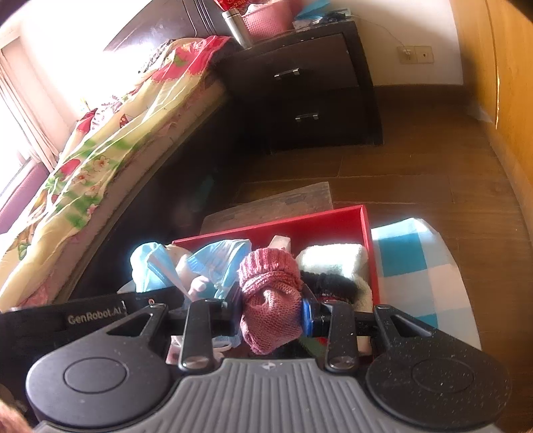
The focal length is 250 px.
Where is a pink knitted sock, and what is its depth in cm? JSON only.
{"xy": [269, 272], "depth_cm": 11.9}
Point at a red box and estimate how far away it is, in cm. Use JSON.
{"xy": [346, 224], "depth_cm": 27.7}
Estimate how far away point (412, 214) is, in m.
0.601
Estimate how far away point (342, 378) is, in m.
0.050
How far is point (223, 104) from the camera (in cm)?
86.4
